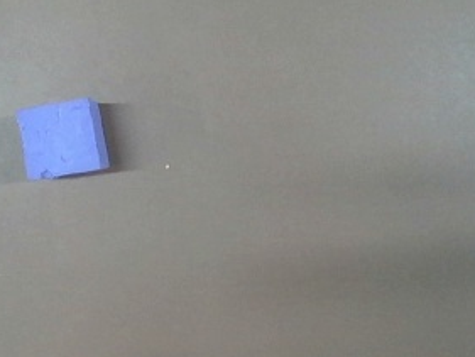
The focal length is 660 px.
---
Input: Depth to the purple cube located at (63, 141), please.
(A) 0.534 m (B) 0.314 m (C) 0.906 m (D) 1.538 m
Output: A
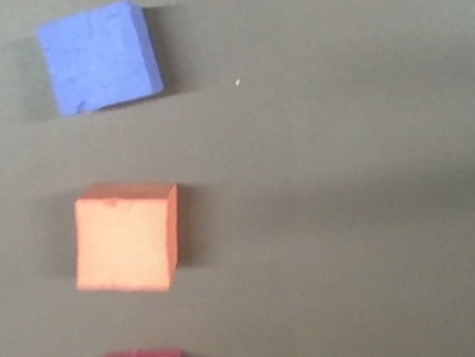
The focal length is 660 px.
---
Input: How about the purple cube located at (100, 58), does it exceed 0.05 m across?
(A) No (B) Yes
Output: B
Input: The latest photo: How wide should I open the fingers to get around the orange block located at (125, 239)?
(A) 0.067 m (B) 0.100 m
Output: A
